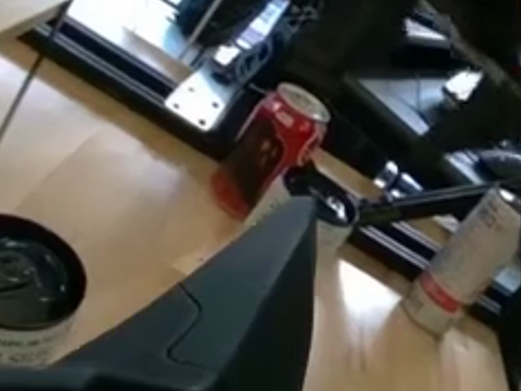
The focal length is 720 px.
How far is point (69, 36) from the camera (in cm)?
74.3
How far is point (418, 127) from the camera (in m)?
1.000
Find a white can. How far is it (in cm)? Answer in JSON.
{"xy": [484, 244], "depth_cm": 66.6}
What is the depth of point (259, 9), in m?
1.138
